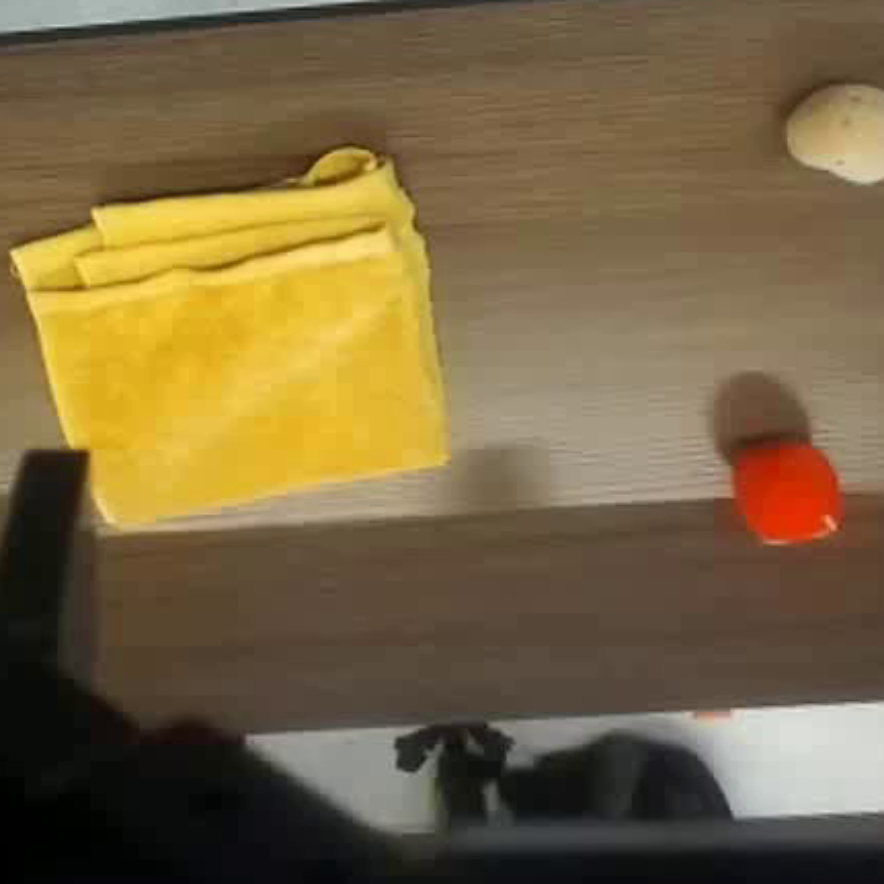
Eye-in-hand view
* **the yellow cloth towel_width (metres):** 0.186
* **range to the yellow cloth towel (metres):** 0.699
